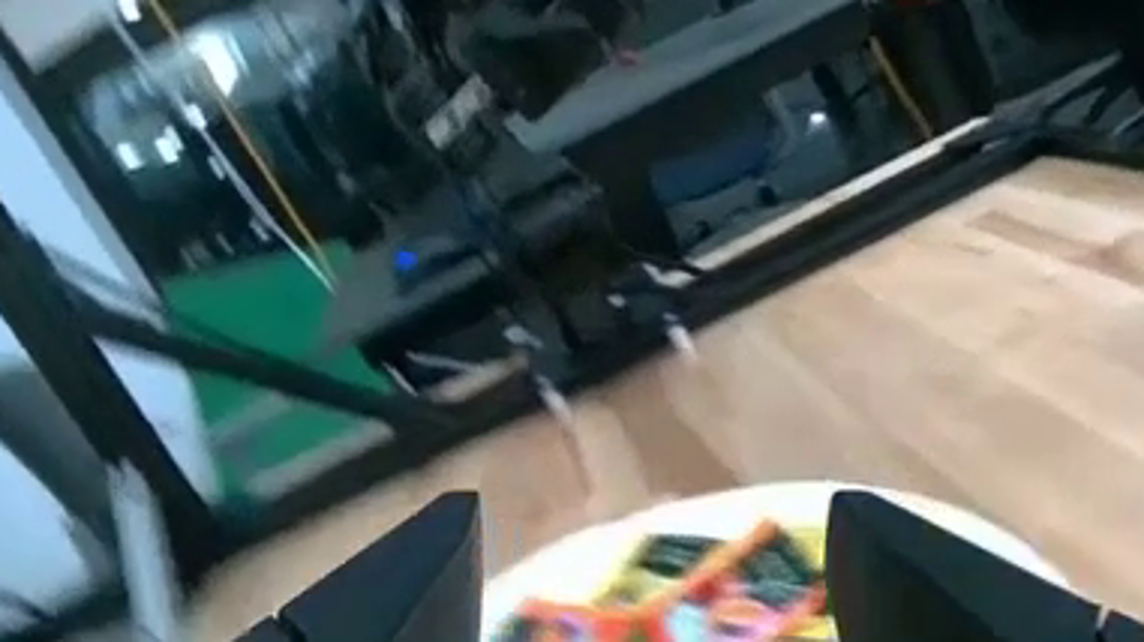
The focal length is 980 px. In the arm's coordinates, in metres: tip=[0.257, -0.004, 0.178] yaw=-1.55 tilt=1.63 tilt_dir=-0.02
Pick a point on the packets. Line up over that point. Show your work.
Packets: pixel (683, 631)
Spot straight below the gripper: below the image
Offset right in the image ~ -0.050 m
Offset up in the image ~ 0.254 m
Image right, in the arm's axes = (cos(yaw), sin(yaw)) = (cos(-1.55), sin(-1.55)) = (0.021, -1.000)
Image up, in the arm's axes = (-sin(yaw), cos(yaw)) = (1.000, 0.021)
Move = offset right * image right + offset up * image up = -0.050 * (0.021, -1.000) + 0.254 * (1.000, 0.021) = (0.253, 0.055) m
New position = tip + move = (0.257, -0.004) + (0.253, 0.055) = (0.510, 0.051) m
Distance to move = sqrt(0.253**2 + 0.055**2) = 0.259 m
Lined up before moving (within 0.02 m)? 0.259 >= 0.02, so no
